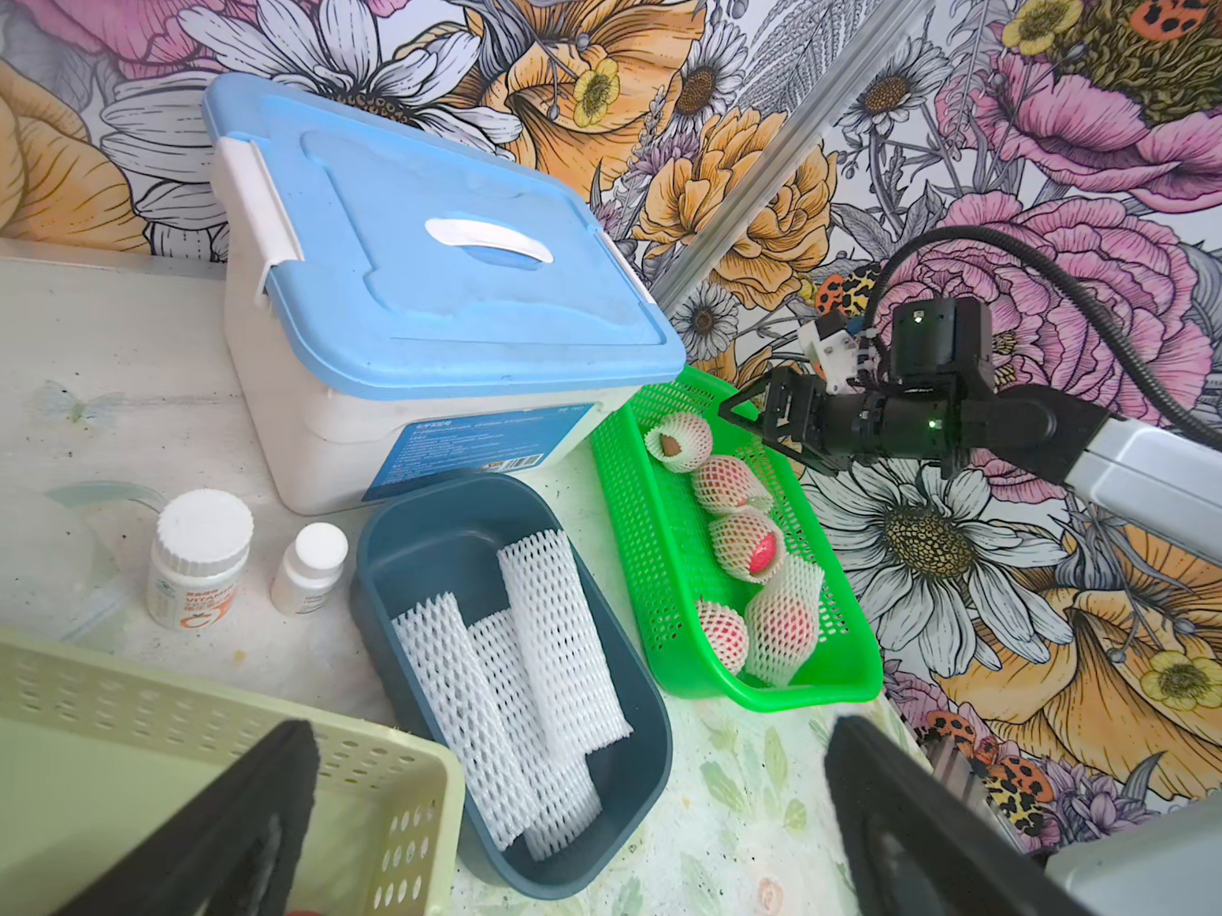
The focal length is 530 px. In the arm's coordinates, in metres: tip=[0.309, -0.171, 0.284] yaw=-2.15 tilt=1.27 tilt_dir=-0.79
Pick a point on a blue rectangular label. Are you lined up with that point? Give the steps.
Blue rectangular label: at (460, 452)
Going straight down, the gripper lands at: (276, 892)
Gap right in the image: about 0.033 m
Gap up in the image: about 0.249 m
Image right, in the arm's axes = (cos(yaw), sin(yaw)) = (cos(-2.15), sin(-2.15)) = (-0.547, -0.837)
Image up, in the arm's axes = (-sin(yaw), cos(yaw)) = (0.837, -0.547)
Move = gap right * image right + gap up * image up = 0.033 * (-0.547, -0.837) + 0.249 * (0.837, -0.547) = (0.190, -0.164) m
New position = tip + move = (0.309, -0.171) + (0.190, -0.164) = (0.499, -0.335) m
Length of the move = sqrt(0.190^2 + (-0.164)^2) = 0.251 m
Lined up (within 0.02 m)? 0.251 >= 0.02, so no
